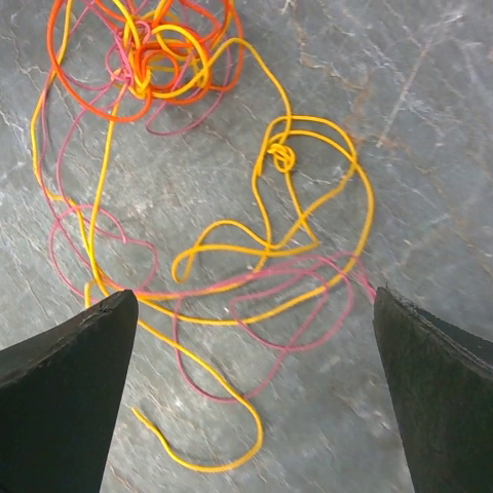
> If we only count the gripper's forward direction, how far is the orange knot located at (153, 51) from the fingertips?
about 6 in
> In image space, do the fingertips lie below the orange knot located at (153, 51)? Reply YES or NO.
YES
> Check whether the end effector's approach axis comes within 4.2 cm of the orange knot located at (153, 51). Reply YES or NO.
NO
